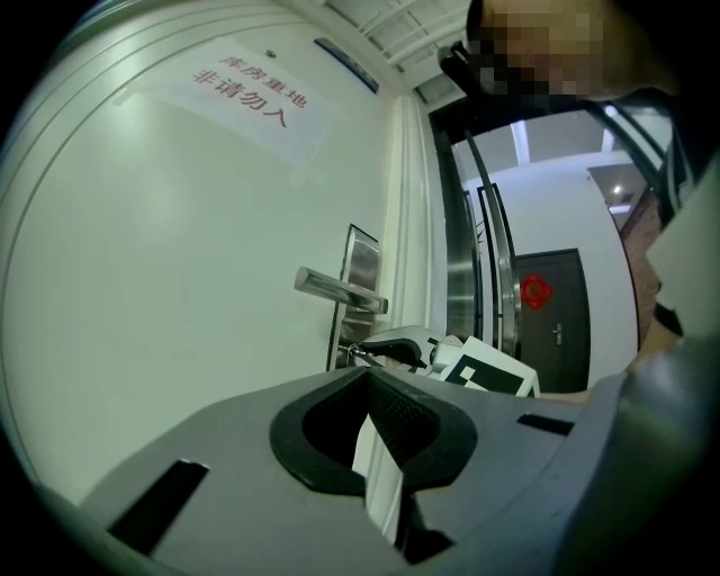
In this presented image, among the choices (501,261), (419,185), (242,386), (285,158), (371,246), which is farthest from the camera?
(501,261)

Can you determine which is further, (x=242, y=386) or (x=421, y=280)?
(x=421, y=280)

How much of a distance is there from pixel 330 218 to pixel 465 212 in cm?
64.2

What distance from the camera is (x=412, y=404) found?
2.63 inches

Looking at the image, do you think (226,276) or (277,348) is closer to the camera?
(226,276)

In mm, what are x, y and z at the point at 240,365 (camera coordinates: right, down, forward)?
(-131, 85, 152)

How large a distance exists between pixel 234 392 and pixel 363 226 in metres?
0.314

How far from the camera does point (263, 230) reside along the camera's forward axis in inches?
7.20

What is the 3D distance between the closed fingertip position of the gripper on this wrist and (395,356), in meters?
0.128

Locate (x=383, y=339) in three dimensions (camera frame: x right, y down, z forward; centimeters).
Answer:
(3.0, 7.0, 22.2)

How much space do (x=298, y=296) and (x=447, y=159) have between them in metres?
1.028

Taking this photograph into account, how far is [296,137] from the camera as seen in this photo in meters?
0.213

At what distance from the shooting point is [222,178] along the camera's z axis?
0.474 ft

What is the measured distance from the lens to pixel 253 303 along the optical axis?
0.171m

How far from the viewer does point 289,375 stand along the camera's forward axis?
190 mm

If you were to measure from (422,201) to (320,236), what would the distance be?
301 millimetres

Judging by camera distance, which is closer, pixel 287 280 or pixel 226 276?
pixel 226 276

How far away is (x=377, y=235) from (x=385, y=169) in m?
0.205

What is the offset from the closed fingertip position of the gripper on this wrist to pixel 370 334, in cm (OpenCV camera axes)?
(0.8, 2.7, 16.7)

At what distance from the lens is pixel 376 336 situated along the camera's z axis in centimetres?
22.9

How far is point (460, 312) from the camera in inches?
20.73

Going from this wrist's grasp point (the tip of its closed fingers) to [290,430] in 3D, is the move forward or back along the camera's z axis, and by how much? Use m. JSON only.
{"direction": "back", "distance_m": 0.064}

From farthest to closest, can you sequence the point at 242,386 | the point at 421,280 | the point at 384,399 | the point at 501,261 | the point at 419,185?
the point at 501,261, the point at 419,185, the point at 421,280, the point at 242,386, the point at 384,399

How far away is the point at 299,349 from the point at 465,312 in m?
0.539

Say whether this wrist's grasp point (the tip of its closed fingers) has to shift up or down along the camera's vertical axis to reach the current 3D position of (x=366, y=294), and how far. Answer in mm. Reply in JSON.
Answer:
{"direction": "up", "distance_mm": 45}

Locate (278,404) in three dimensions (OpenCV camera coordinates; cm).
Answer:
(-3.6, 5.1, 6.0)

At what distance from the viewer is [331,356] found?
0.756 feet
